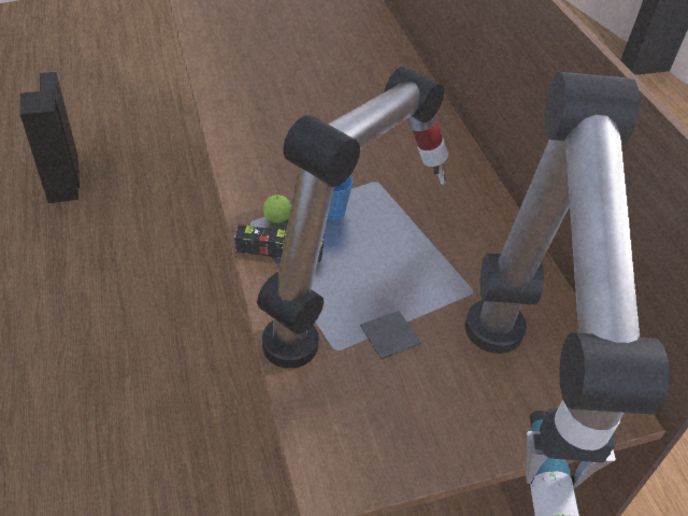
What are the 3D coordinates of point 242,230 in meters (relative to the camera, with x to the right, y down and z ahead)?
(-0.222, -0.060, 1.586)

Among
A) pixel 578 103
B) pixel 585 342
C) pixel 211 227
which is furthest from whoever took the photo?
pixel 211 227

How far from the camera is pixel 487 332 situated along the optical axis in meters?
1.441

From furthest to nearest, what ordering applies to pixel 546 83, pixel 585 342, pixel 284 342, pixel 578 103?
1. pixel 546 83
2. pixel 284 342
3. pixel 578 103
4. pixel 585 342

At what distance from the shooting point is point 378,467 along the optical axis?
1.262m

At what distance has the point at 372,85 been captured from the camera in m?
2.105

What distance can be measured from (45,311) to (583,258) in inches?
85.87

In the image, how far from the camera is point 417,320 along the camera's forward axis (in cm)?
149.7

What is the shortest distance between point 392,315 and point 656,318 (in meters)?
0.516

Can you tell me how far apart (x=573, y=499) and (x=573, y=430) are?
0.155 metres

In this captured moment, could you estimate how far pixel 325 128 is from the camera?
1.123 meters

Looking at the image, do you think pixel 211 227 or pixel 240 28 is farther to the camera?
pixel 211 227

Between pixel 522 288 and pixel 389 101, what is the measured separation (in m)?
0.425

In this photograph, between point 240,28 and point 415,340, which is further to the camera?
point 240,28

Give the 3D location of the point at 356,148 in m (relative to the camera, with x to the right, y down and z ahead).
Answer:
(0.020, -0.173, 1.140)

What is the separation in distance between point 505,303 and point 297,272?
416 mm

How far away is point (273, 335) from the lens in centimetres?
140.6

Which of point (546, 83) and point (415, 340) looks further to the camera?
point (546, 83)

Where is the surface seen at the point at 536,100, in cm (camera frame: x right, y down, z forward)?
(44.5, -36.3, 163.9)

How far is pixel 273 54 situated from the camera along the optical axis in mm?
2188

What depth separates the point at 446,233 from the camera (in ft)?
5.530

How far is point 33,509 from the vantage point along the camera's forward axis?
6.885ft

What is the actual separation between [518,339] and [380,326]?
282mm
